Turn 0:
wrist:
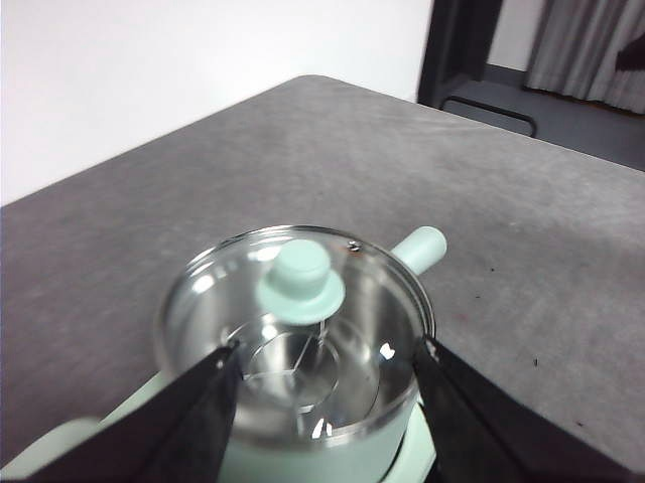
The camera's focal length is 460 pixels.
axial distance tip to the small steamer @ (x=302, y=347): 18cm
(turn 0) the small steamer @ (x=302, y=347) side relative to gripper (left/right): Left
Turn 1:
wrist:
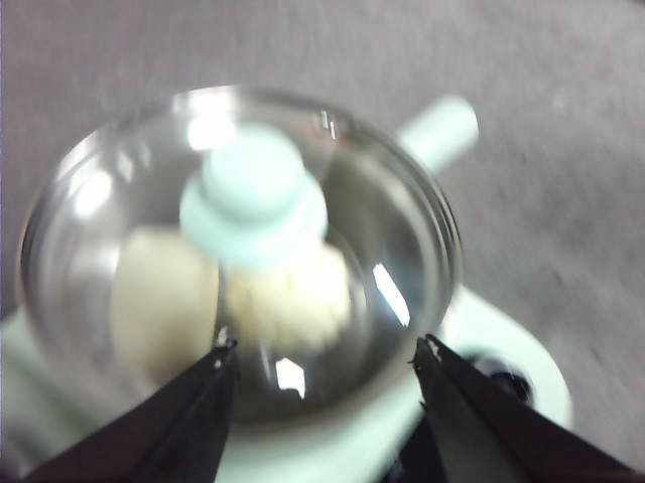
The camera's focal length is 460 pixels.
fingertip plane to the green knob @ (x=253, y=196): 3cm
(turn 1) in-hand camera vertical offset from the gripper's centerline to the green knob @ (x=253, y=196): Up 4cm
